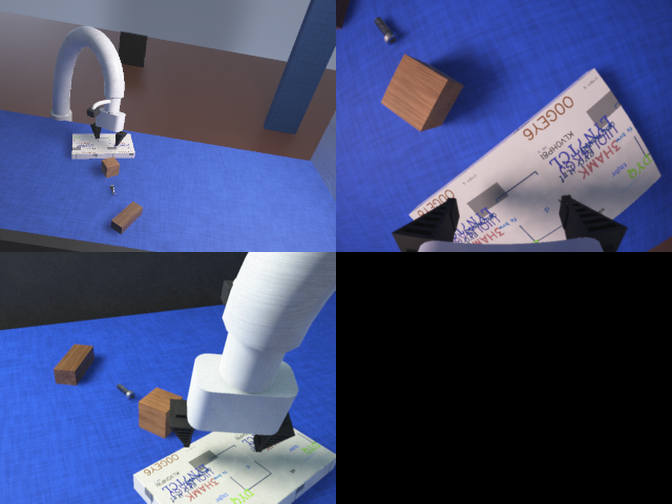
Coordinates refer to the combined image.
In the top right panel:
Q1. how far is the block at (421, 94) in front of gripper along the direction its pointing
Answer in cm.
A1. 2.7 cm

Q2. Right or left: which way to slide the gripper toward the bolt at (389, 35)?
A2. left

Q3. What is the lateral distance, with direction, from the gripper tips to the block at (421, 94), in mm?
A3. left by 69 mm

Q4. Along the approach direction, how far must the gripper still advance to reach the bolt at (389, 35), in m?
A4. 0.077 m

